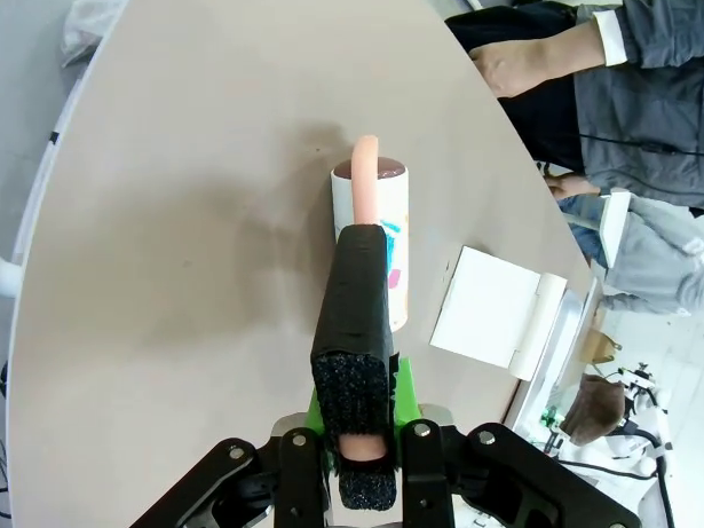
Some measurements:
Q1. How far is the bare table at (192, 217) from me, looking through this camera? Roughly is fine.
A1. approx. 19 cm

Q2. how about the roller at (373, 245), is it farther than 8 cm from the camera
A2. yep

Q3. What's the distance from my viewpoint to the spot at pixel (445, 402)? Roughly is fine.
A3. approx. 48 cm

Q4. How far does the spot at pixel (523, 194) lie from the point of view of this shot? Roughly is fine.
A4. approx. 48 cm

